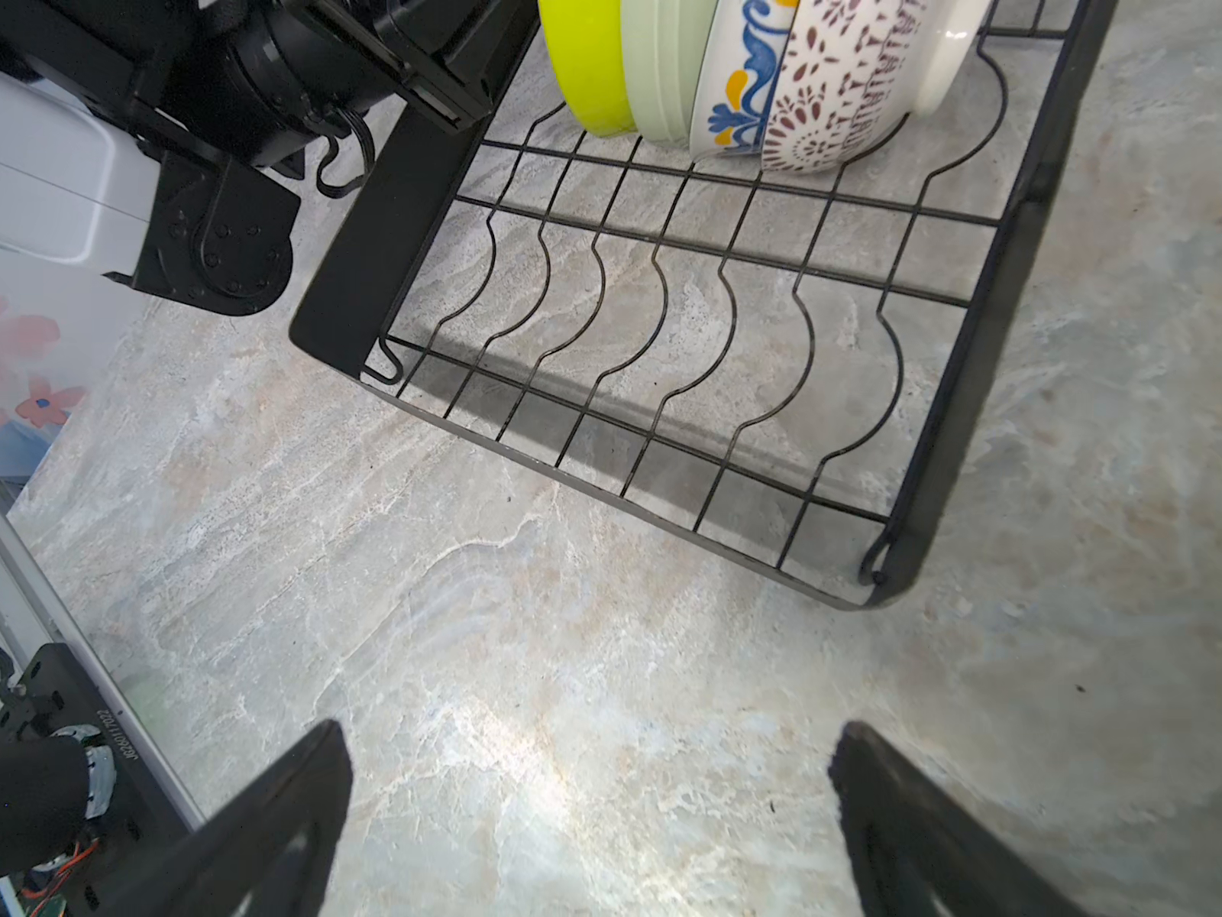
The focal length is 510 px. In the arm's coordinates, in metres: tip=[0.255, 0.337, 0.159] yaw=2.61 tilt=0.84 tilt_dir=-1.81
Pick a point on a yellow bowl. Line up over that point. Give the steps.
Yellow bowl: at (586, 81)
Going straight down, the gripper lands at: (700, 693)
Gap right in the picture ≈ -0.024 m
Gap up in the picture ≈ 0.233 m
Picture right, in the arm's axes = (cos(yaw), sin(yaw)) = (cos(2.61), sin(2.61)) = (-0.862, 0.507)
Picture up, in the arm's axes = (-sin(yaw), cos(yaw)) = (-0.507, -0.862)
Move = gap right × picture right + gap up × picture up = -0.024 × (-0.862, 0.507) + 0.233 × (-0.507, -0.862) = (-0.097, -0.213) m
Goal = tip + move = (0.255, 0.337) + (-0.097, -0.213) = (0.158, 0.124) m
Distance to move = √((-0.097)² + (-0.213)²) = 0.234 m
Lined up before moving (within 0.02 m)? 0.234 ≥ 0.02, so no
